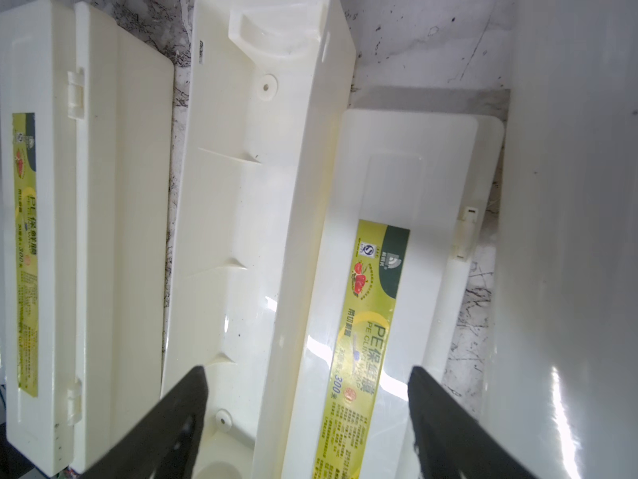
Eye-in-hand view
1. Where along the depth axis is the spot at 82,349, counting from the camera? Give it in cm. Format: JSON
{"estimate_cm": 20.6}
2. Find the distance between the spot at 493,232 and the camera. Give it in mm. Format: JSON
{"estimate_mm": 168}
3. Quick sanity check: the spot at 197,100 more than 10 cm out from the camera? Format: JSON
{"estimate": true}
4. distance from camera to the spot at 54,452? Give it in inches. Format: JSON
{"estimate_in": 8.2}
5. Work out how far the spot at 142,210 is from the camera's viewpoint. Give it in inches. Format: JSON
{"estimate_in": 9.2}
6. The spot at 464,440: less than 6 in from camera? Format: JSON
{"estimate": true}
